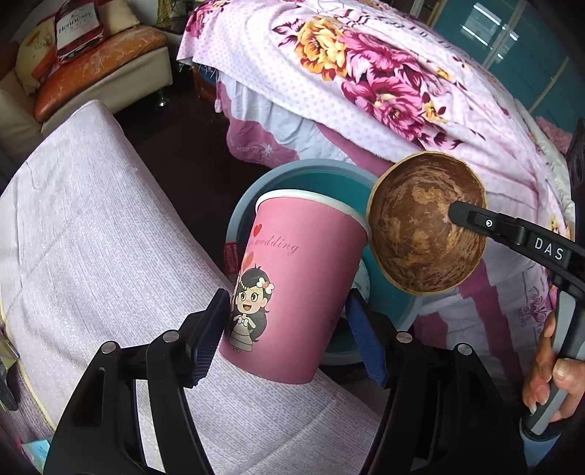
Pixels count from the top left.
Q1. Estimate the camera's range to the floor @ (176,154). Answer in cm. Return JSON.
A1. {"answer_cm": 81.4}

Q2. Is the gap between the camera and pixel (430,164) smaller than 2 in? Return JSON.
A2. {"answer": false}

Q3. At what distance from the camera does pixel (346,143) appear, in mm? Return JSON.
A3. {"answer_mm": 323}

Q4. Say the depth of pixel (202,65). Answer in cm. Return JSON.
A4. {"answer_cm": 44.0}

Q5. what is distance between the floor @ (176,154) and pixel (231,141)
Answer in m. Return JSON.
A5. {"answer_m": 0.438}

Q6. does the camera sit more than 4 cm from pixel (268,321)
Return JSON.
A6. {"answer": true}

